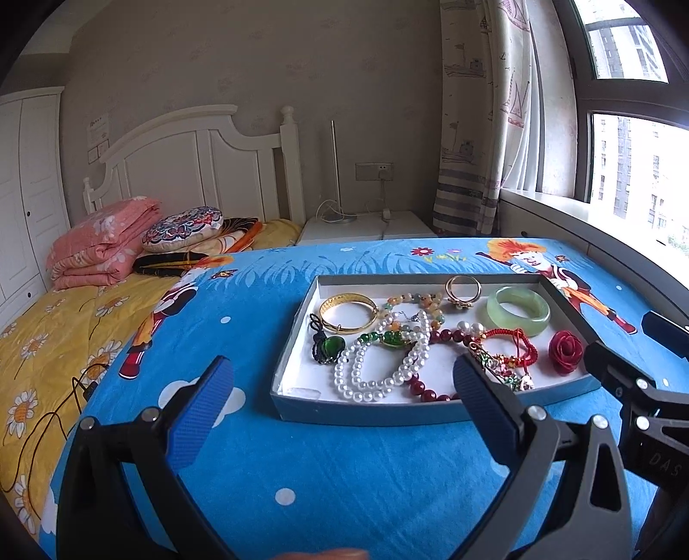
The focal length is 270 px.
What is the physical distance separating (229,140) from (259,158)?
0.185 metres

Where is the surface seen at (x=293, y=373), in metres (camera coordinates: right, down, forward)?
(-0.040, 0.070, 0.198)

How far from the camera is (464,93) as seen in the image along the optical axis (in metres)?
0.743

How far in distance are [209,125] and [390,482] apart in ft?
4.707

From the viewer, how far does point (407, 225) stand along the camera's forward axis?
105.0cm

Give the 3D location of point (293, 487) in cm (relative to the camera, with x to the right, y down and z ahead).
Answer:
(-3.1, 12.6, 12.7)

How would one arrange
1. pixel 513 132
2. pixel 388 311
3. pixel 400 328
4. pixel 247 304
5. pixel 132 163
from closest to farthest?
1. pixel 400 328
2. pixel 388 311
3. pixel 247 304
4. pixel 513 132
5. pixel 132 163

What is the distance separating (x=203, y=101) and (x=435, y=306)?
56.10 inches

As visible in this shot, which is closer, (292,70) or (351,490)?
(351,490)

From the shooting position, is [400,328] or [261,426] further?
[400,328]

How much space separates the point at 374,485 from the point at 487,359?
0.428ft

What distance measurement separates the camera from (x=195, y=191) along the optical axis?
1.160 meters

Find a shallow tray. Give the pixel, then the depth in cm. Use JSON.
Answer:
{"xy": [370, 414], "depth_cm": 15.6}

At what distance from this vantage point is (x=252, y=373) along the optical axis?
217mm

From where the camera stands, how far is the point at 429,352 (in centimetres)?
22.4

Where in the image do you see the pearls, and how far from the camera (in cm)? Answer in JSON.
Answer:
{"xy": [375, 371], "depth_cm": 21.1}

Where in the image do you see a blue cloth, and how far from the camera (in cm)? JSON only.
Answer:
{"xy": [345, 474], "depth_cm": 13.5}

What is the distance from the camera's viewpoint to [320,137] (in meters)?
1.097

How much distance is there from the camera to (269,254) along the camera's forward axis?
459mm

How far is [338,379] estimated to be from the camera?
20.2 centimetres
